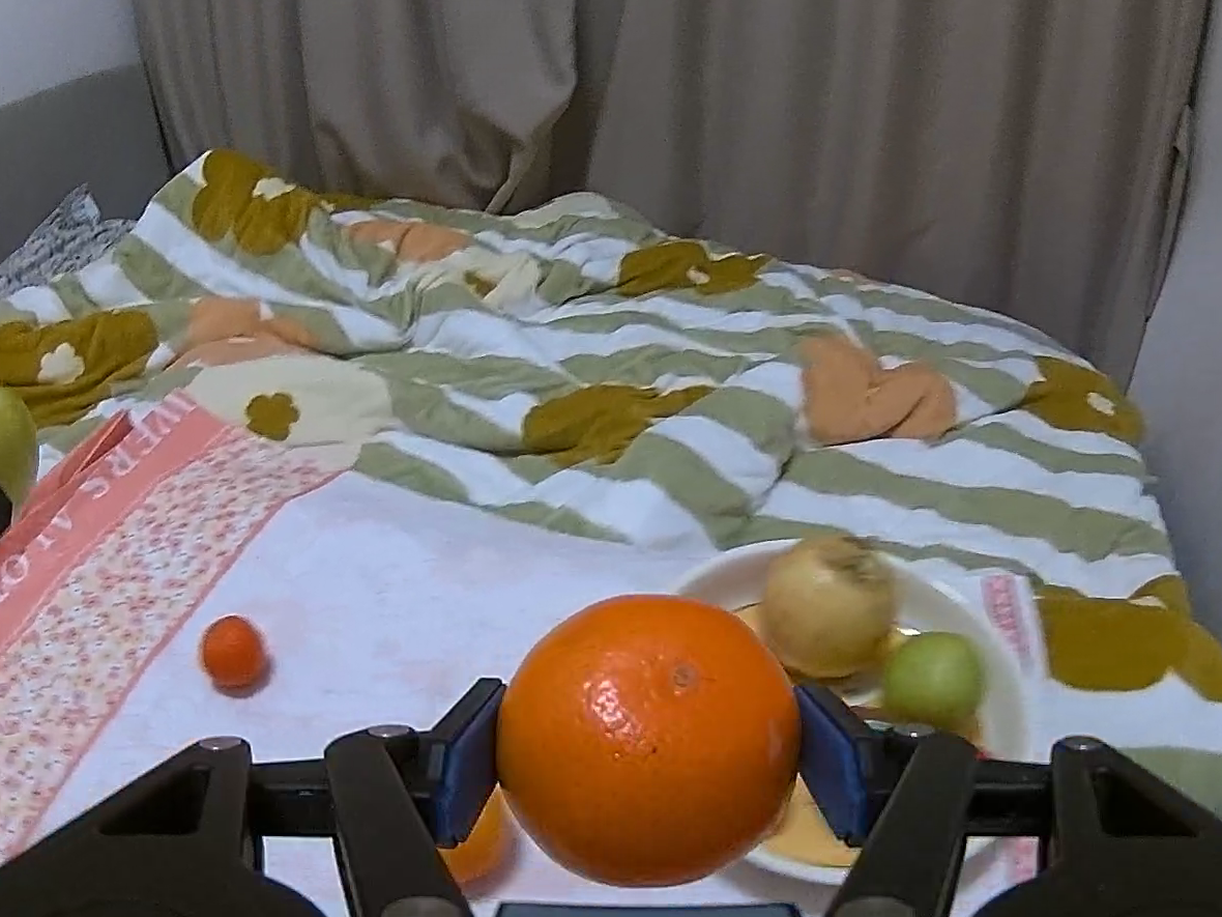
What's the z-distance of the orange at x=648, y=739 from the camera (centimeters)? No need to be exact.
11 cm from the camera.
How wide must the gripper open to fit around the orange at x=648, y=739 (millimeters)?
Maybe 50 mm.
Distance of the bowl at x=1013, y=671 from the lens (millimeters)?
I'd estimate 354 mm.
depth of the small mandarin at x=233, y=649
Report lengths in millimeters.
345 mm.
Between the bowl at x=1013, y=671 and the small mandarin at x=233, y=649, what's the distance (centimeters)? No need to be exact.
Just about 39 cm.
